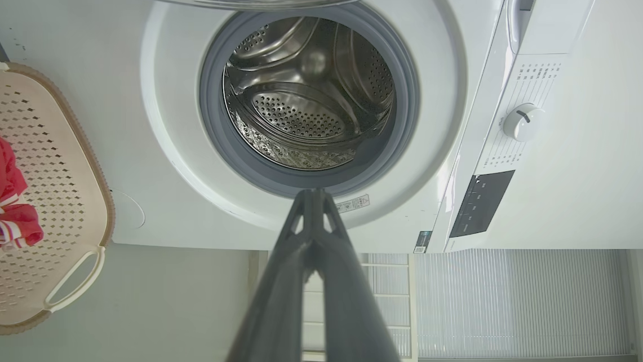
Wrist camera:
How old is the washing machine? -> The age of the washing machine cannot be determined from the photo.
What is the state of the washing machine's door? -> Wide open
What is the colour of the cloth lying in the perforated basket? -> The cloth is red with some white.
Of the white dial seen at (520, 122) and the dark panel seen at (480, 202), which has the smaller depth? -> I'd say the white dial.
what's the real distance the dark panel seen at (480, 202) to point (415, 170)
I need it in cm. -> 15.6 cm
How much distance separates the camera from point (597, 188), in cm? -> Around 54.2 cm.
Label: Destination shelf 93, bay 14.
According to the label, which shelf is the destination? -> The destination is shelf 93.
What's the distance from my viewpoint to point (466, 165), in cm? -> Close to 47.5 cm.
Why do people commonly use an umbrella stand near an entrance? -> It holds wet umbrellas so that water does not drip across the floor.
